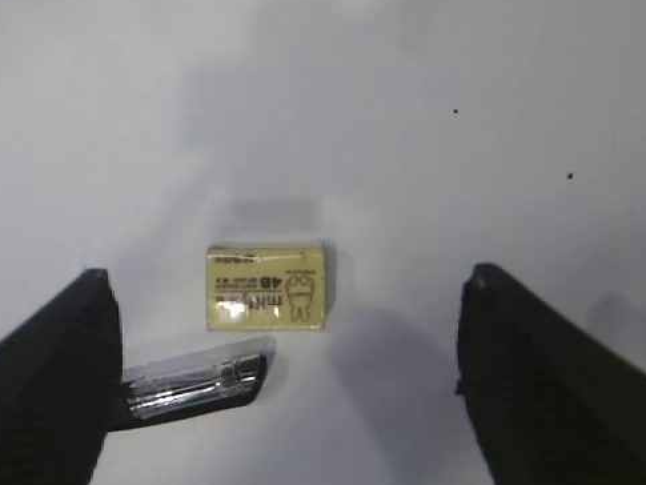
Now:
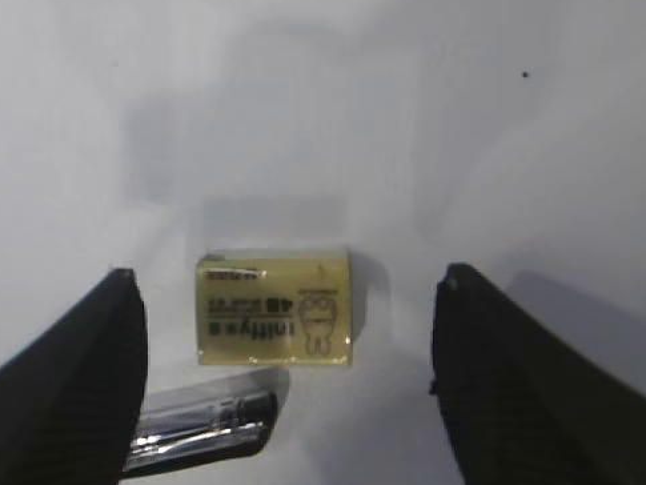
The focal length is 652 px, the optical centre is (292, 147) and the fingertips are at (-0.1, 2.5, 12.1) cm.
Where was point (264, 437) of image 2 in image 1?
[256, 389]
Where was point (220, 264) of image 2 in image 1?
[225, 251]
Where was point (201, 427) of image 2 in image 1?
[208, 381]
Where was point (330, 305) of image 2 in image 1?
[310, 282]
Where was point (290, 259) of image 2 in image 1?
[279, 248]
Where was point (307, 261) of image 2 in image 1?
[292, 249]
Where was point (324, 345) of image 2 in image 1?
[304, 314]
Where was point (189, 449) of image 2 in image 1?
[198, 400]
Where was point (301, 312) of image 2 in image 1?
[287, 287]
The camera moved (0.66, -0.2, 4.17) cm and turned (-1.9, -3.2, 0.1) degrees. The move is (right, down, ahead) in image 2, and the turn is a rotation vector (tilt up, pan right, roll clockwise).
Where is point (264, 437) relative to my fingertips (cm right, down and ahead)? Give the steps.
Same point in image 1: (256, 389)
Lens distortion: small
With the camera's turn undone = (256, 389) rotated by (1.9, 3.2, -0.1) degrees = (293, 364)
Parallax in y = 364 - 437 = -73 px
Pixels from centre = 364 - 147 = 217 px
Depth = (focal length * move down - pixels from centre * move ahead) / parallax = (652 * (-0.2) - 217 * 4.17) / (-73) = (-130.4 - 904.89) / (-73) = -1035.29 / (-73) = 14.2 cm
Right of the camera = (x - centre x) * depth / focal length = (264 - 292) * 14.2 / 652 = -0.6 cm
Down from the camera = (y - centre y) * depth / focal length = (437 - 147) * 14.2 / 652 = 6.3 cm
From the fingertips = (right, down, depth) - fingertips = (-0.6, 6.3, 14.2) - (-0.1, 2.5, 12.1) = (-0.5, 3.8, 2.1) cm
Would closing now pinch that exact spot? no
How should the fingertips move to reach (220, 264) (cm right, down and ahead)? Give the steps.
Same point in image 1: (225, 251)
Lens distortion: small
With the camera's turn undone = (225, 251) rotated by (1.9, 3.2, -0.1) degrees = (262, 229)
Parallax in x = 262 - 220 = 42 px
Pixels from centre = 262 - 292 = -30 px
Depth = (focal length * move right - pixels from centre * move ahead) / parallax = (652 * 0.66 - (-30) * 4.17) / 42 = (430.32 - (-125.1)) / 42 = 555.42 / 42 = 13.2 cm
Right of the camera = (x - centre x) * depth / focal length = (220 - 292) * 13.2 / 652 = -1.5 cm
Down from the camera = (y - centre y) * depth / focal length = (264 - 147) * 13.2 / 652 = 2.4 cm
From the fingertips = (right, down, depth) - fingertips = (-1.5, 2.4, 13.2) - (-0.1, 2.5, 12.1) = (-1.4, -0.1, 1.1) cm
Would closing now pinch that exact spot? maybe
